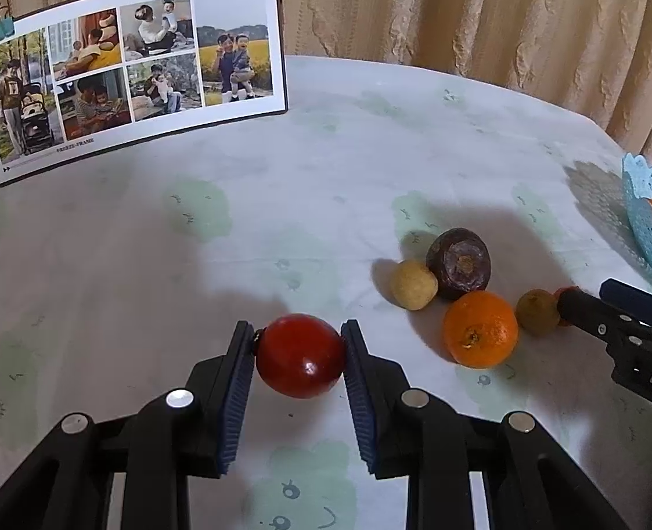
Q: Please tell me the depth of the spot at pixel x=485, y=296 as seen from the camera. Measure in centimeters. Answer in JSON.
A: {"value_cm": 16}
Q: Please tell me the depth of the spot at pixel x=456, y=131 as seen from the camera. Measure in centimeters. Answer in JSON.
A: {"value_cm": 35}
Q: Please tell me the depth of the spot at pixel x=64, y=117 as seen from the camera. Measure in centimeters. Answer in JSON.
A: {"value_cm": 22}
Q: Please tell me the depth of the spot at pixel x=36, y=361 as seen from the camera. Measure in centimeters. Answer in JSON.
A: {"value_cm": 14}
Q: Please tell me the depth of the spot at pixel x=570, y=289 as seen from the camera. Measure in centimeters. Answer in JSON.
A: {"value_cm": 17}
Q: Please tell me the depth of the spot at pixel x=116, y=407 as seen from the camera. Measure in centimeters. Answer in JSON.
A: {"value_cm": 14}
